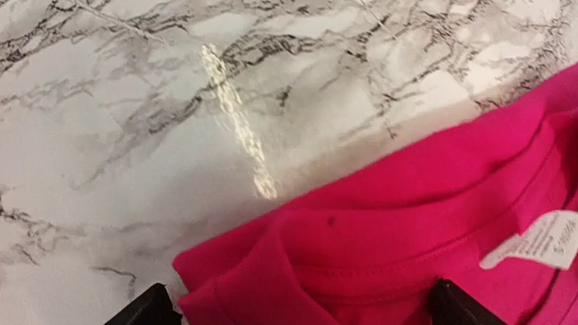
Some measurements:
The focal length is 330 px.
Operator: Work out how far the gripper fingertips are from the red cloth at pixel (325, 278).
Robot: about 1.5 cm
